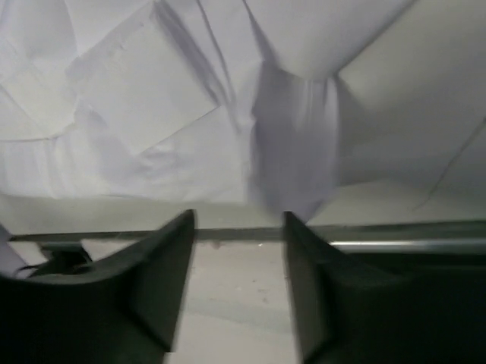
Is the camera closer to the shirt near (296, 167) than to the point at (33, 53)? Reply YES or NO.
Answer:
YES.
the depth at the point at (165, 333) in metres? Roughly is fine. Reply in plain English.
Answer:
It's 0.10 metres away.
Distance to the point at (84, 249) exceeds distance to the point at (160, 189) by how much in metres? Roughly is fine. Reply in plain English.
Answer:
Roughly 0.19 metres.
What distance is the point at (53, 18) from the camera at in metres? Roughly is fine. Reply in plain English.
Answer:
That's 0.20 metres.
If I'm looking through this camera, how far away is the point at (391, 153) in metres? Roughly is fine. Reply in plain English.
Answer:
It's 0.16 metres away.
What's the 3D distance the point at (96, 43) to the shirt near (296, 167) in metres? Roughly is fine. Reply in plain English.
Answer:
0.16 metres
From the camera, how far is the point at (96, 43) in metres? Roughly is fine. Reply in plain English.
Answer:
Roughly 0.20 metres from the viewpoint.
